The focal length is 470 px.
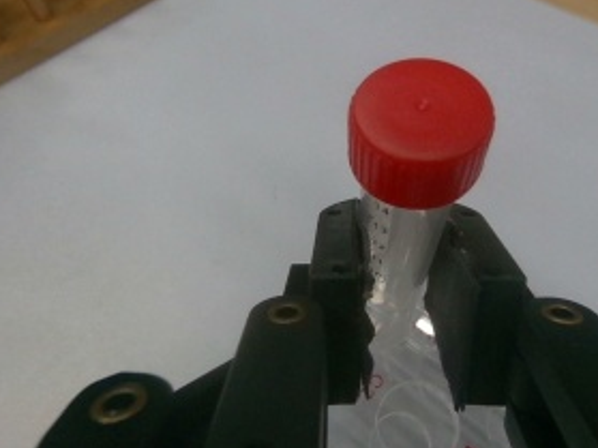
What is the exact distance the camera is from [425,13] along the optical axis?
0.924ft

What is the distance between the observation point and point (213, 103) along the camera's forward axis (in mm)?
254

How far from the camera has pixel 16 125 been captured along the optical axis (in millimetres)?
256

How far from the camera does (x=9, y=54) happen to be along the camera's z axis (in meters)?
0.267

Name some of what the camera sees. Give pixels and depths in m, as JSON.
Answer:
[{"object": "red cap", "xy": [421, 129], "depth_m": 0.051}]

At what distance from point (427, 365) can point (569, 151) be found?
5.27 inches

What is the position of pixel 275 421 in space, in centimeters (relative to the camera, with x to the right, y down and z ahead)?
(-0.2, 2.1, 5.1)

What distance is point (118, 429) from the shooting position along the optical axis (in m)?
0.055

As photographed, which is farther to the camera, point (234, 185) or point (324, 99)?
point (324, 99)

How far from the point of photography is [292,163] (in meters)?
0.228

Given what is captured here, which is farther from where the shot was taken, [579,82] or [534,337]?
[579,82]

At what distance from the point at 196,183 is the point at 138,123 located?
5.3 centimetres

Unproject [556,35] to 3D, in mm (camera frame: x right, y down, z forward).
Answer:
(155, -114, 262)

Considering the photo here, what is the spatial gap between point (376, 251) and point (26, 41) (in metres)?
0.268

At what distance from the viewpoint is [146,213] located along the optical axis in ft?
0.721

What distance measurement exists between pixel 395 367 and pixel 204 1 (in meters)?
0.257

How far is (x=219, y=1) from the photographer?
30.3cm
